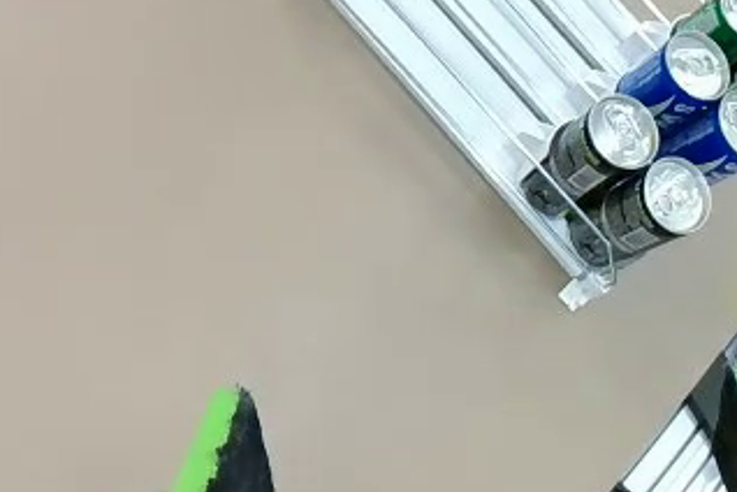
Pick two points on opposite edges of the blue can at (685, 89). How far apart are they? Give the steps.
Real size ~ 5.0 cm
Edges: (656, 52), (702, 110)
Apparent size = sqrt((702 - 656)**2 + (110 - 52)**2) = 74 px
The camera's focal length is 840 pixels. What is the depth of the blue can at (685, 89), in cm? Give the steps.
Depth = focal length * real size / apparent size = 840 * 5.0 / 74 = 56.8 cm
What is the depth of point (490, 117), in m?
0.640
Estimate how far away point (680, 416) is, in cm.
77.9
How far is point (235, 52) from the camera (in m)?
0.603
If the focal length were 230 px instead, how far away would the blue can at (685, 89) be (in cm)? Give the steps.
Depth = focal length * real size / apparent size = 230 * 5.0 / 74 = 15.5 cm
